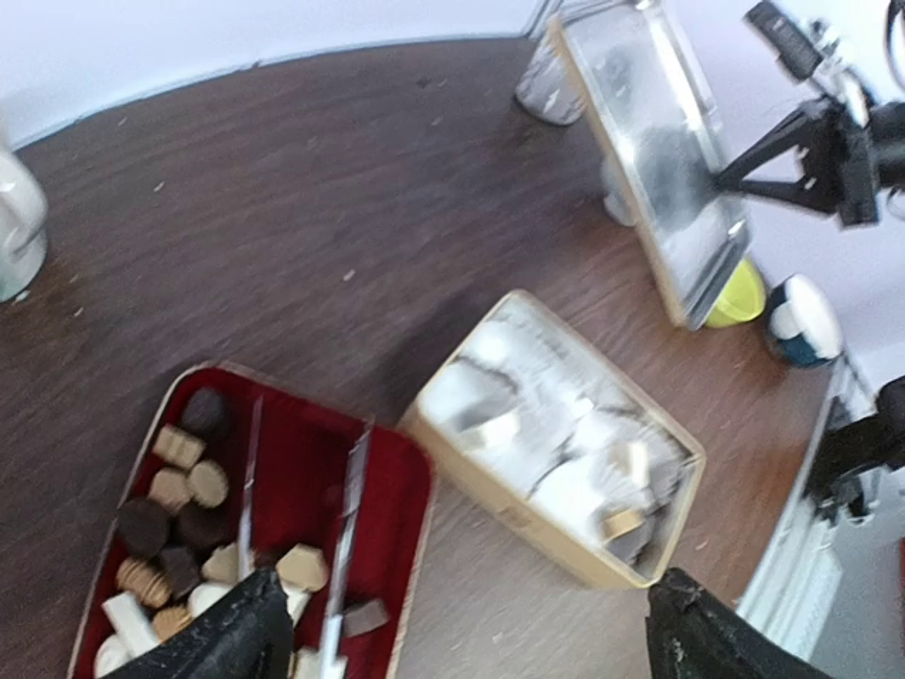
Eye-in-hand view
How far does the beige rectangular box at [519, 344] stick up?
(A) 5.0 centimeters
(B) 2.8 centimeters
A
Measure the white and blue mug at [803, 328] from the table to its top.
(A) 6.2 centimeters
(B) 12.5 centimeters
A
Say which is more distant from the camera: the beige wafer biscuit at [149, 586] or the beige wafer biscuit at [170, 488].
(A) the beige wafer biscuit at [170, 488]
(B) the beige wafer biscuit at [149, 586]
A
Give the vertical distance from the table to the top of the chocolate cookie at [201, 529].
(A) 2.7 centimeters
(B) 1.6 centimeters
A
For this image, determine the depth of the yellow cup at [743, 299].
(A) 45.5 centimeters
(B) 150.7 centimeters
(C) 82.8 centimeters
A
